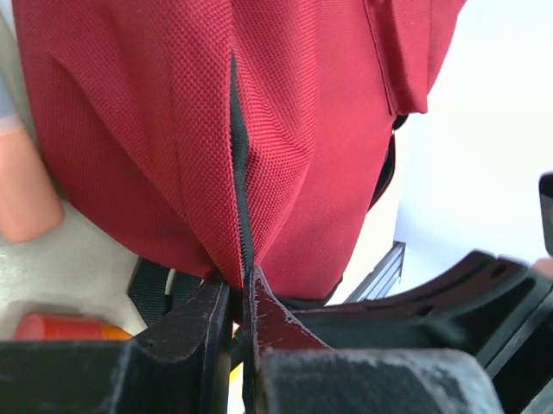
Measure the surface at (447,136) to the surface at (237,178), straight line.
Answer:
~63.6 centimeters.
Measure the surface at (31,77) to the surface at (467,324), straight line.
Answer:
~18.5 centimeters.
Measure the surface at (425,195) to the surface at (179,191), straight line.
Answer:
~67.1 centimeters.
If I'm looking through this camera, how far away is the surface at (425,195)?
Answer:
~70.6 centimeters.
